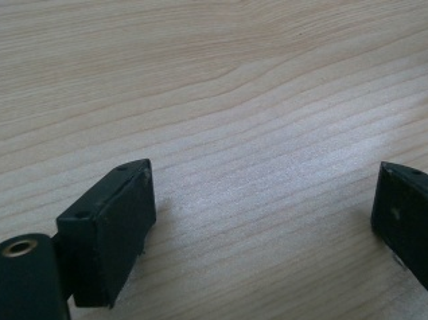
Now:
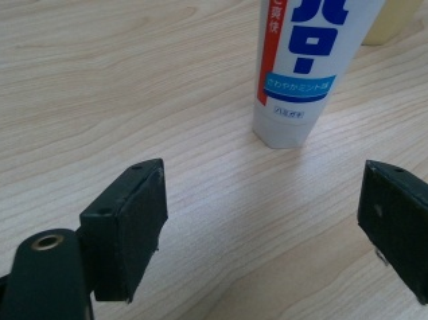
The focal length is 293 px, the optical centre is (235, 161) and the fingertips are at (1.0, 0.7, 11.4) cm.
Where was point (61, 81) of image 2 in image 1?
[186, 14]
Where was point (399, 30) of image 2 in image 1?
out of view
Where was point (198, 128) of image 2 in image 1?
[371, 84]
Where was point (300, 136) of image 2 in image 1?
out of view
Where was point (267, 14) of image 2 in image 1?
out of view
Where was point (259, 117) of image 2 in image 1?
out of view
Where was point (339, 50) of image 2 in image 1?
out of view
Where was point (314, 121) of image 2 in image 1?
out of view
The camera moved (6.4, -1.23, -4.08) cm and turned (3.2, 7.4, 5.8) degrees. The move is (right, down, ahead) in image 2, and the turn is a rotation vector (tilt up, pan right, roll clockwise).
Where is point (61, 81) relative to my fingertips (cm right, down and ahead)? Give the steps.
Match in image 1: (186, 14)
Lens distortion: small
With the camera's turn undone = (186, 14) rotated by (-3.2, -7.4, -5.8) degrees = (134, 37)
Disparity in x = 134 − 61 = 73 px
Pixels from centre = 134 − 235 = -101 px
Depth = (focal length × move right − pixels from centre × move ahead) / disparity = (293 × 6.4 − (-101) × (-4.08)) / 73 = (1875.2 − 412.08) / 73 = 1463.12 / 73 = 20.0 cm
Right of the camera ≈ -12.0 cm
Down from the camera ≈ -5.6 cm
Offset = (right, down, depth) − fingertips = (-12.0, -5.6, 20.0) − (1.0, 0.7, 11.4) = (-13.0, -6.3, 8.6) cm
Is that point where the fingertips would close? no
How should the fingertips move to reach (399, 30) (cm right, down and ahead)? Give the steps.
Match in image 1: out of view, so can't triangulate
Depth by eye ≈ 23.5 cm
Right of the camera ≈ 13.2 cm
Down from the camera ≈ -10.7 cm
Offset = (right, down, depth) − fingertips = (13.2, -10.7, 23.5) − (1.0, 0.7, 11.4) = (12.2, -11.4, 12.1) cm
Is that point where the fingertips would close? no
